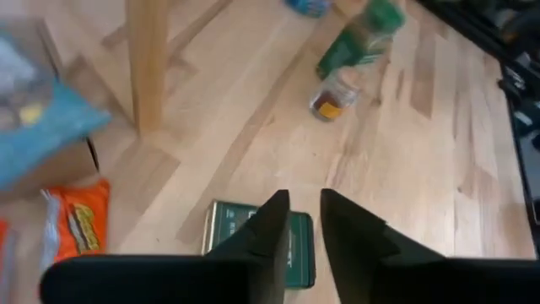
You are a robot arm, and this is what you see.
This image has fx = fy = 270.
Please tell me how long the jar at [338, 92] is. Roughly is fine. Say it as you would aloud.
sixty-seven millimetres
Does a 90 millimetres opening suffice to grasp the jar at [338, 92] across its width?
yes
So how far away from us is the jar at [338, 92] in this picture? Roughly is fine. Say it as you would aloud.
two hundred ninety-two millimetres
